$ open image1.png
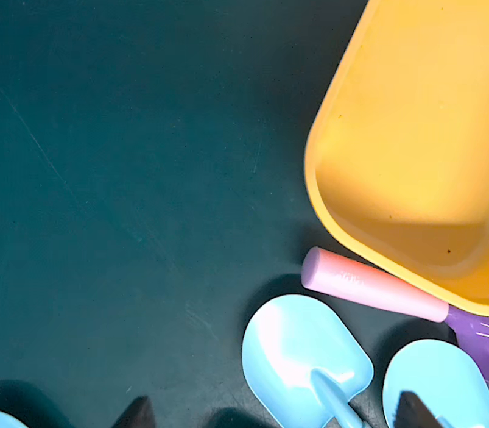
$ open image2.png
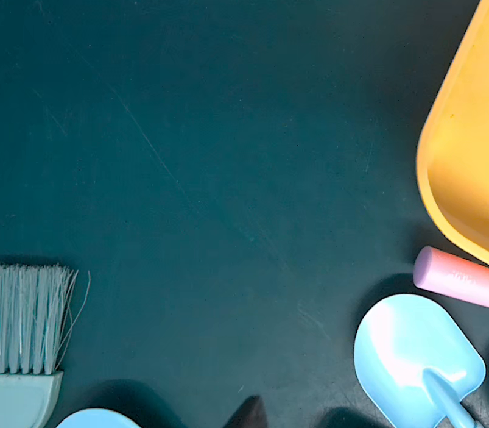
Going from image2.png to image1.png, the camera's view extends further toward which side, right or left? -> right
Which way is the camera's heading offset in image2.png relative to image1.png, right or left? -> left
